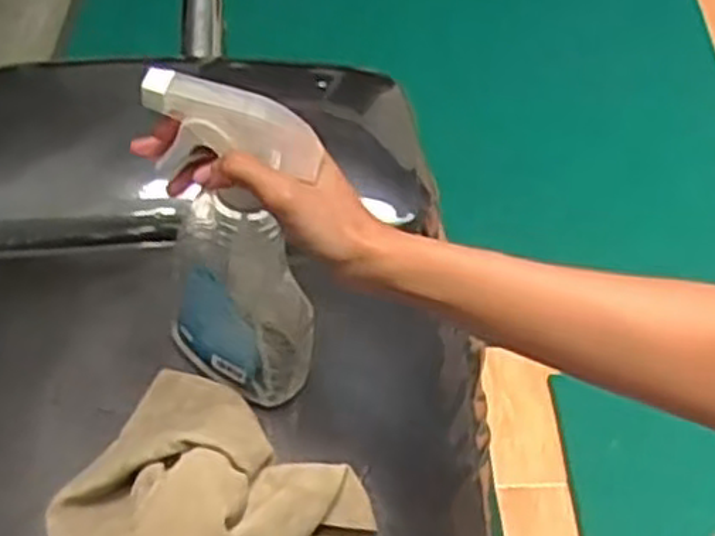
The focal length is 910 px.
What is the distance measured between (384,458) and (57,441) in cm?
20.4

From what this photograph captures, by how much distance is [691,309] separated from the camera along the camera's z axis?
0.412 metres

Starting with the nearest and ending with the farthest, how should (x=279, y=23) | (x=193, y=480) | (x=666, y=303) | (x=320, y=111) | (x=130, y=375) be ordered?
(x=666, y=303)
(x=193, y=480)
(x=130, y=375)
(x=320, y=111)
(x=279, y=23)

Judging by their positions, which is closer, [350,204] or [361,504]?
[350,204]

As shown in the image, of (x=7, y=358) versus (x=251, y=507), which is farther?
(x=7, y=358)

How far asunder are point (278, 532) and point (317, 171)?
7.78 inches

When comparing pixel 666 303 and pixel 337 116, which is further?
pixel 337 116

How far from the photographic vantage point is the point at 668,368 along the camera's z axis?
0.410 metres

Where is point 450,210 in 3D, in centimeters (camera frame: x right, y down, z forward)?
(22.2, -13.7, 215.4)

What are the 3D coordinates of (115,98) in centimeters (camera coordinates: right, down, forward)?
(-19.4, -13.6, 73.2)

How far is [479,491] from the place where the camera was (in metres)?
0.596

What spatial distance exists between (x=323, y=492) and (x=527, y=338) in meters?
0.153

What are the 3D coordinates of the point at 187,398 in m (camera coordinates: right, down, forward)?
(-0.104, 0.080, 0.554)

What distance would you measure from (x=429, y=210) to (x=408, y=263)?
35.0 cm

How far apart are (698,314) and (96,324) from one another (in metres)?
0.382

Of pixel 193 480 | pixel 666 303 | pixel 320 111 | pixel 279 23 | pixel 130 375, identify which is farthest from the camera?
pixel 279 23

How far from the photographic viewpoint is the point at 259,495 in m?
0.514

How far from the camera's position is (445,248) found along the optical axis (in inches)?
17.81

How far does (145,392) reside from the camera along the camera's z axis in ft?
1.887

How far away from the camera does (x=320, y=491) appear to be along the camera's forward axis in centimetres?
51.1

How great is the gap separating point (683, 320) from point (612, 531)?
986mm

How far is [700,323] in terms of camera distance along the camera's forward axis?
1.333 feet

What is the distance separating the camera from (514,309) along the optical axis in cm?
44.2
